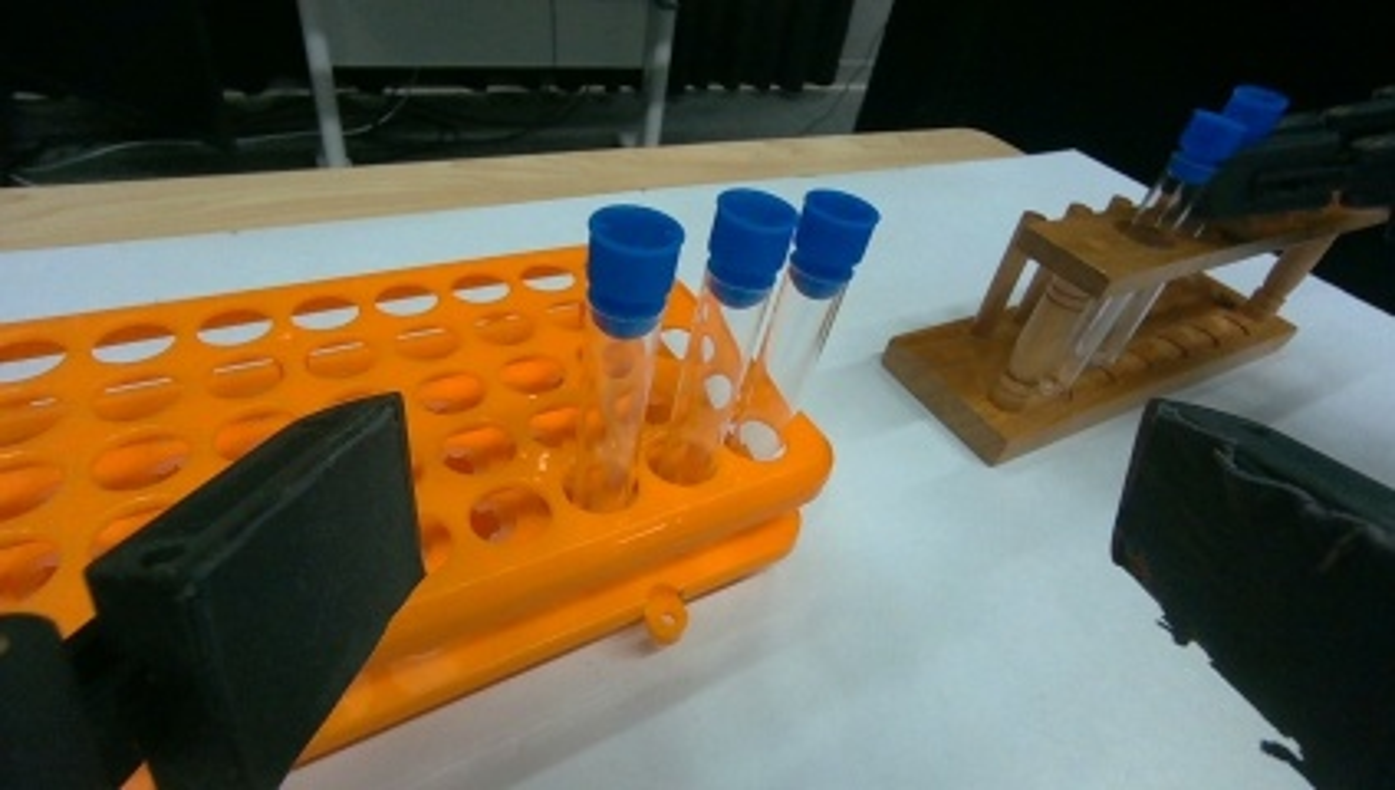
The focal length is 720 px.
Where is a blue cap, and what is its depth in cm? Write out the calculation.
Location: (636, 235)
Endpoints: (628, 338), (638, 210)
Apparent size = √((638 - 628)² + (338 - 210)²) = 128 px
True size ≈ 2.2 cm
Depth = focal length × true size / apparent size = 720 × 2.2 / 128 = 12.4 cm
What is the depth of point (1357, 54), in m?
0.78
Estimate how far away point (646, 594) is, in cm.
18.3
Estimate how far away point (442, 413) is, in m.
0.19
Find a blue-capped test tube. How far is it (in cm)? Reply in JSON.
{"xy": [840, 218], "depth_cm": 14.7}
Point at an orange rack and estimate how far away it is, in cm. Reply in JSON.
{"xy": [146, 390], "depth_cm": 17.3}
